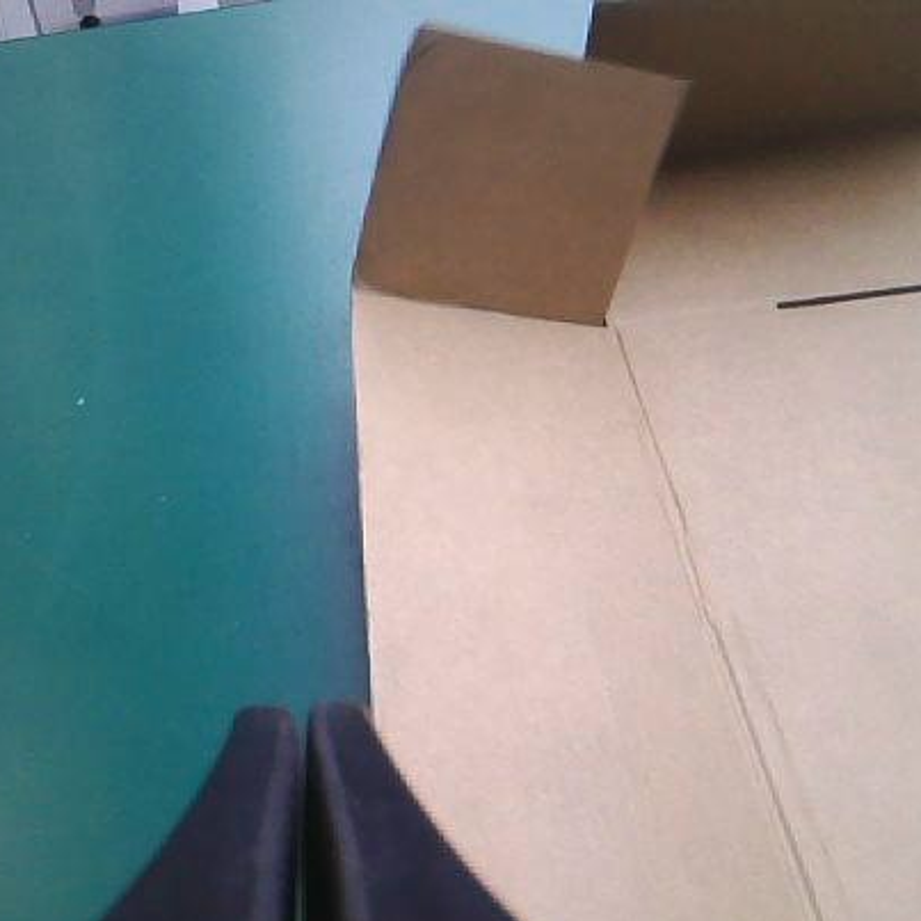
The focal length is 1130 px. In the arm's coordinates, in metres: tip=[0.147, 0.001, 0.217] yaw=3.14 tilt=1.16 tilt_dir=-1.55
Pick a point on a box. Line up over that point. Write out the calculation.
Box: at (814, 737)
Where the gripper would land: below the picture
Gap right in the picture ≈ 0.120 m
Gap up in the picture ≈ 0.097 m
Picture right, in the arm's axes = (cos(yaw), sin(yaw)) = (cos(3.14), sin(3.14)) = (-1.000, 0.002)
Picture up, in the arm's axes = (-sin(yaw), cos(yaw)) = (-0.002, -1.000)
Move = gap right × picture right + gap up × picture up = 0.120 × (-1.000, 0.002) + 0.097 × (-0.002, -1.000) = (-0.120, -0.097) m
Target = tip + move = (0.147, 0.001) + (-0.120, -0.097) = (0.027, -0.096) m
Distance to move = √((-0.120)² + (-0.097)²) = 0.154 m
Lined up before the move (within 0.02 m)? 0.154 ≥ 0.02, so no
